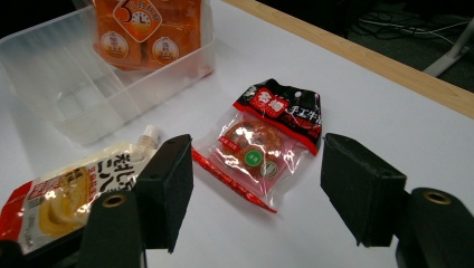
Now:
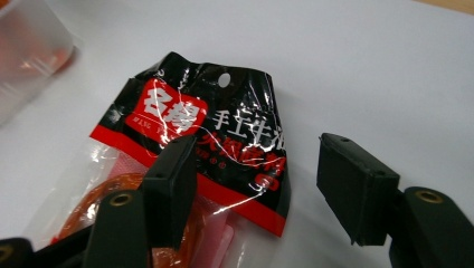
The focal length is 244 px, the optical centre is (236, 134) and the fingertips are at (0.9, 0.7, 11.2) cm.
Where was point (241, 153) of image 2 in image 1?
[302, 123]
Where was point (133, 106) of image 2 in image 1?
[253, 97]
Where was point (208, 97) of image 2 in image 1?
[289, 100]
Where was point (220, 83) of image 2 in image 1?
[296, 95]
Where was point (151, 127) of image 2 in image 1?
[262, 107]
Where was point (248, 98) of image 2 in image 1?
[308, 103]
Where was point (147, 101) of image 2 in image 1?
[260, 96]
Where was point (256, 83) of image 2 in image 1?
[313, 97]
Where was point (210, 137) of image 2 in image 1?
[289, 115]
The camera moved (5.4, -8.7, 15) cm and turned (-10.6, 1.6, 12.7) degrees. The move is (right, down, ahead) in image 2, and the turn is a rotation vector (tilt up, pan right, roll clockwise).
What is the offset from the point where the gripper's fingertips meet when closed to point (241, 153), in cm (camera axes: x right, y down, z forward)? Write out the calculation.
Match in image 1: (302, 123)
Lens distortion: small
With the camera's turn undone = (302, 123) rotated by (10.6, -1.6, -12.7) degrees = (288, 63)
Disparity in y = 63 − 153 = -90 px
Pixels from centre = 63 − 134 = -71 px
Depth = (focal length × move down − pixels from centre × move ahead) ÷ disparity = (244 × (-8.7) − (-71) × 15) ÷ (-90) = (-2122.8 − (-1065)) ÷ (-90) = -1057.8 ÷ (-90) = 11.8 cm
Right of the camera = (x − centre x) × depth ÷ focal length = (241 − 236) × 11.8 ÷ 244 = 0.2 cm
Down from the camera = (y − centre y) × depth ÷ focal length = (153 − 134) × 11.8 ÷ 244 = 0.9 cm
Offset = (right, down, depth) − fingertips = (0.2, 0.9, 11.8) − (0.9, 0.7, 11.2) = (-0.7, 0.2, 0.6) cm
Between the fingers? yes
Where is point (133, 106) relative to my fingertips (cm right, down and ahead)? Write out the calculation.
Match in image 1: (253, 97)
Lens distortion: small
With the camera's turn undone = (253, 97) rotated by (10.6, -1.6, -12.7) degrees = (233, 47)
Disparity in x = 233 − 133 = 100 px
Pixels from centre = 233 − 236 = -3 px
Depth = (focal length × move right − pixels from centre × move ahead) ÷ disparity = (244 × 5.4 − (-3) × 15) ÷ 100 = (1317.6 − (-45)) ÷ 100 = 1362.6 ÷ 100 = 13.6 cm
Right of the camera = (x − centre x) × depth ÷ focal length = (133 − 236) × 13.6 ÷ 244 = -5.7 cm
Down from the camera = (y − centre y) × depth ÷ focal length = (106 − 134) × 13.6 ÷ 244 = -1.6 cm
Offset = (right, down, depth) − fingertips = (-5.7, -1.6, 13.6) − (0.9, 0.7, 11.2) = (-6.6, -2.3, 2.4) cm
Between the fingers? no
